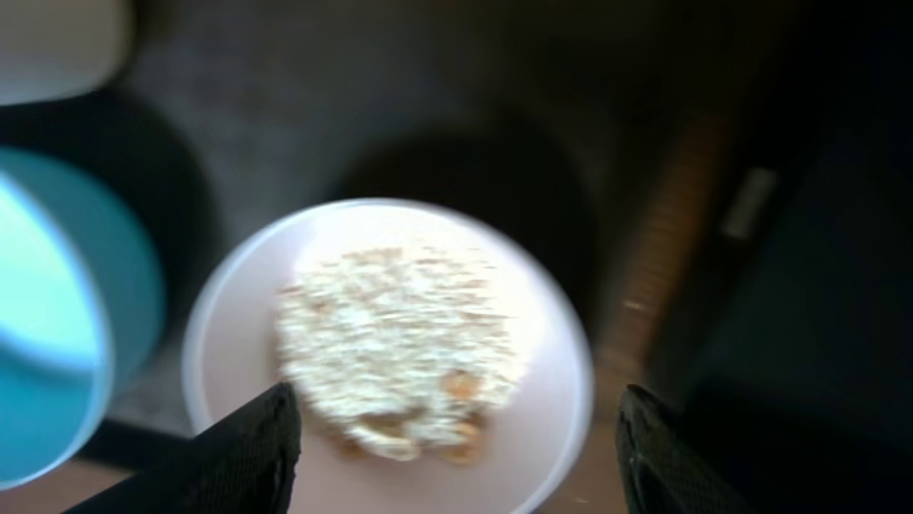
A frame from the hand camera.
- How far ahead of your fingertips is the light blue bowl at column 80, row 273, counting only the way the gripper faces? Roughly is fine. Answer in a sentence.
- The forward distance from the fingertips along the gripper's axis to the light blue bowl is 4 centimeters.
- Is the gripper more to the left than the light blue bowl is? True or false?
- false
- From the gripper's perspective, how far above or below its aim is the light blue bowl? Roughly is fine. Answer in a sentence.
- Seen from the wrist camera, the light blue bowl sits off the gripper axis vertically, at 1 centimeter up.
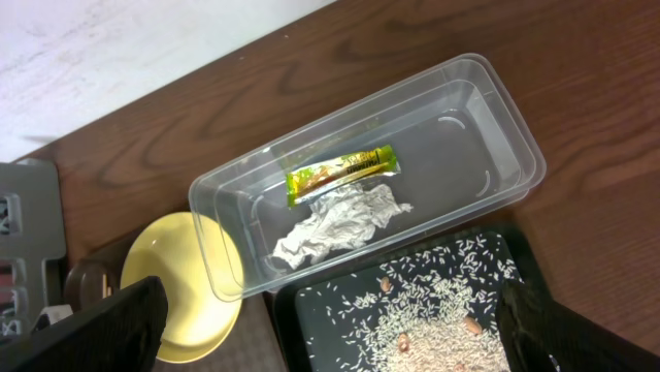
- How far ahead of your fingertips is the black tray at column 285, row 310, counting only the way the gripper faces? Roughly is fine. Answer in a sentence.
- The forward distance from the fingertips along the gripper's axis to the black tray is 23 centimeters.
- Is the gripper more to the left than the yellow-green foil wrapper is? True or false?
- false
- From the gripper's perspective, how far above or below its aim is the black tray? Roughly is fine. Answer in a sentence.
- Seen from the wrist camera, the black tray sits off the gripper axis vertically, at 23 centimeters down.
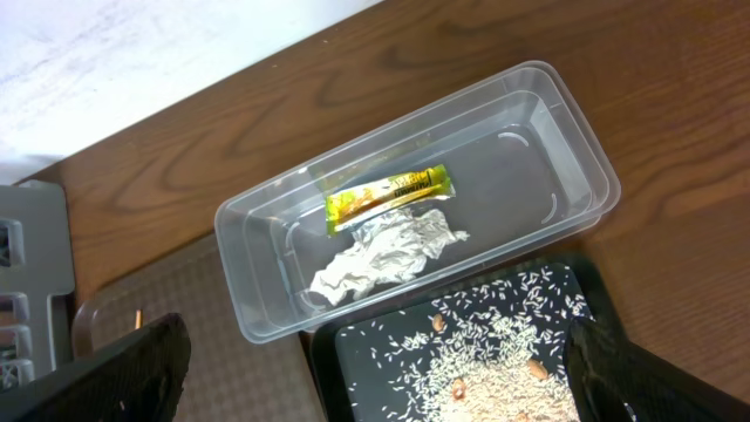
- How far ahead of your fingertips is the yellow-green foil wrapper, counting only the way the gripper faces? Roughly is fine. Answer in a sentence.
- The forward distance from the fingertips along the gripper's axis to the yellow-green foil wrapper is 29 centimeters.
- Is the gripper more to the left than the black tray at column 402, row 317 is? True or false?
- true
